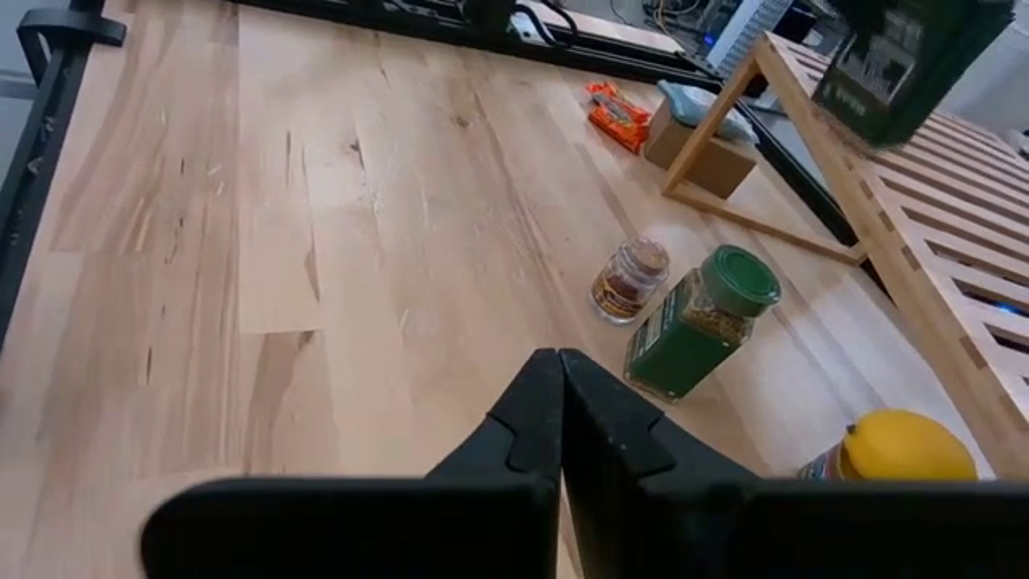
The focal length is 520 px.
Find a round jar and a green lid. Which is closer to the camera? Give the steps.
Round jar: at (634, 272), depth ≈ 35.9 cm
Green lid: at (742, 283), depth ≈ 28.8 cm
Comparison: 28.8 < 35.9
Closer: green lid
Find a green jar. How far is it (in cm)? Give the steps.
Pixel: (698, 327)
Opposite edges: (669, 296), (729, 355)
Size in the image = √((729 - 669)² + (355 - 296)²) = 84 px
Actual size ≈ 4.9 cm
Distance from the camera = focal length · actual size / size in the image = 520 · 4.9 / 84 = 30.3 cm
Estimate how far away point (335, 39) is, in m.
0.52
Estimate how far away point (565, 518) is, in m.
0.28
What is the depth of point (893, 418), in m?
0.30
